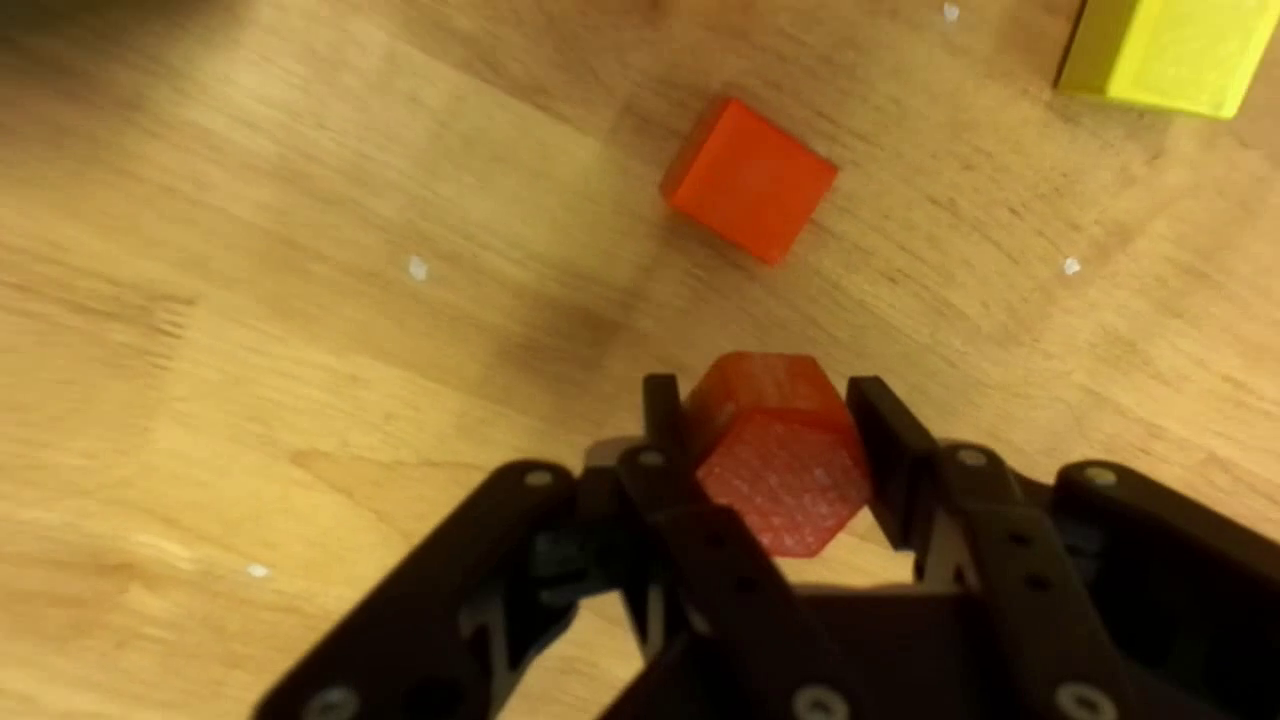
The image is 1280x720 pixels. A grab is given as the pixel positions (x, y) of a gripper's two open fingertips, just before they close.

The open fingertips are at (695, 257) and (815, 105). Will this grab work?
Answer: Yes

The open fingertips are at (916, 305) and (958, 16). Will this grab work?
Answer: No

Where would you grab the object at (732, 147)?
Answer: [[646, 116], [826, 230]]

